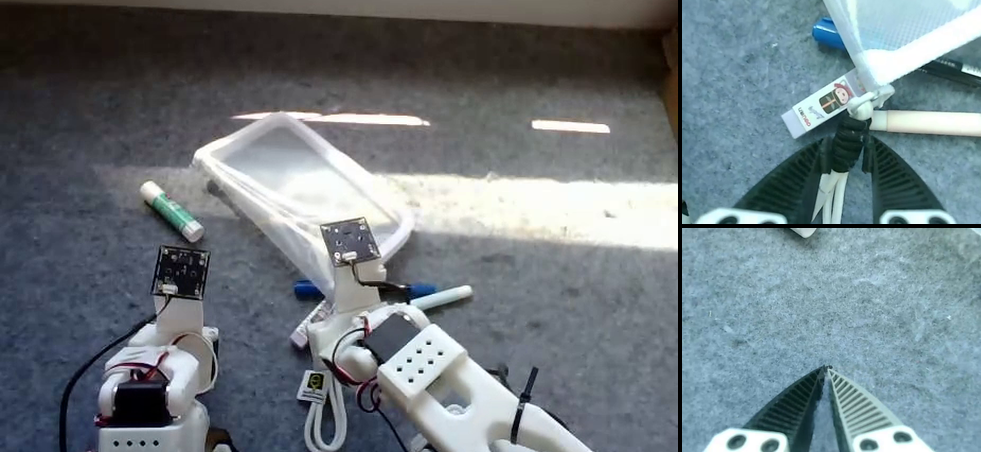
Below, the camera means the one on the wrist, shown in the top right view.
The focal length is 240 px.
Lengthwise, the white eraser at (822,109) comes in at around five centimetres.
The blue pen at (827,31) sits thirteen centimetres from the camera.
From the lens, the cream pen at (935,124) is about twelve centimetres away.
From the viewpoint of this photo, the black pen at (967,73) is twelve centimetres away.
